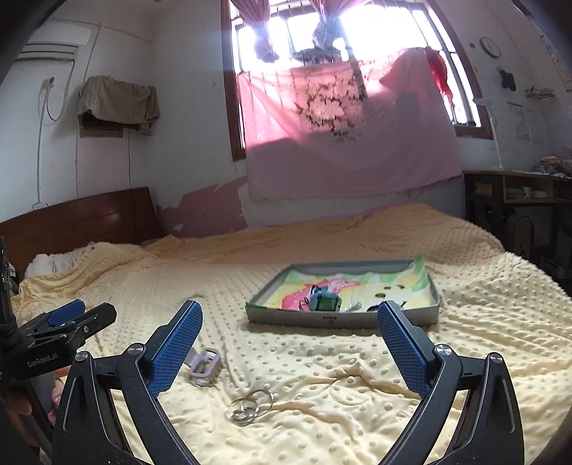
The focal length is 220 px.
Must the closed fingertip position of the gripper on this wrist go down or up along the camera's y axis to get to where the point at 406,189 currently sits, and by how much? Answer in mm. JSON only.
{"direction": "up", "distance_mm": 334}

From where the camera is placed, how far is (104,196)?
3.747 feet

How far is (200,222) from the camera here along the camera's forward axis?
159.5 cm

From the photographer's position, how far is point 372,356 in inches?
9.41

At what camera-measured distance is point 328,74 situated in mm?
1069

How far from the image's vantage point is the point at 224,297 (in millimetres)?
509

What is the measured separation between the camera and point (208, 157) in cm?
142.8

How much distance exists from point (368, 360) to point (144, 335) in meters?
0.394

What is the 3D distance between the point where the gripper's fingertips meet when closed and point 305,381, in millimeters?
167

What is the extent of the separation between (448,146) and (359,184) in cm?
62.3

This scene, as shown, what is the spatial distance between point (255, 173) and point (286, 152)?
0.242 m

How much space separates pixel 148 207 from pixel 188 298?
1439 millimetres

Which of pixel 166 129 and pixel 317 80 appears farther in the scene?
pixel 166 129

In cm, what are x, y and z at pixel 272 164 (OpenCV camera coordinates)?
(-9.2, -47.9, 130.3)

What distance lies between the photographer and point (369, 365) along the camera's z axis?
0.753ft

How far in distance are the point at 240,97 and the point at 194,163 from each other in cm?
59.6

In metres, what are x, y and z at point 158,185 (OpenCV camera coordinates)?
(-1.112, -0.482, 1.619)

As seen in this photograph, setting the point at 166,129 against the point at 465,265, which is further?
the point at 166,129

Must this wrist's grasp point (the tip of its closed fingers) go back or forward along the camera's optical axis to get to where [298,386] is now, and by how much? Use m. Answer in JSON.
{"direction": "forward", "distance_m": 0.094}

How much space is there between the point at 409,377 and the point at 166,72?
2336mm

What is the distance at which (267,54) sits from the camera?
112.3 cm

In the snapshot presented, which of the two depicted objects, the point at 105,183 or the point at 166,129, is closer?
the point at 105,183

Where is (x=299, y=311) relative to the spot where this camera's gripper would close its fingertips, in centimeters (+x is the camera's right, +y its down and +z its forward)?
(1.9, 7.9, 22.4)

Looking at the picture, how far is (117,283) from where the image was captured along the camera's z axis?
2.128 ft

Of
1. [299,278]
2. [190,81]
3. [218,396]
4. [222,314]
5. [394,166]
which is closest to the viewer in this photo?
[218,396]

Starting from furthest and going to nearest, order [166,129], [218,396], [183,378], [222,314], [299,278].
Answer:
[166,129]
[299,278]
[222,314]
[183,378]
[218,396]

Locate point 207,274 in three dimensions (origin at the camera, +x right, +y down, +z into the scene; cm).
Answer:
(-26.7, 11.0, 69.2)
